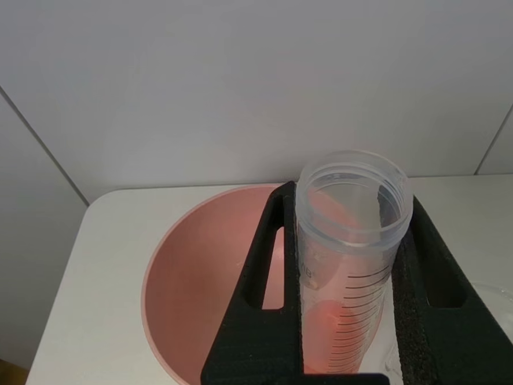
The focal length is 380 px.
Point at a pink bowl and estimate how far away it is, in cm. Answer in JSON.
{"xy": [199, 257], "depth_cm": 27.7}
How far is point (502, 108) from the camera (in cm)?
31.9
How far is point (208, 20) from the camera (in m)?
0.24
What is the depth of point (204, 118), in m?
0.30
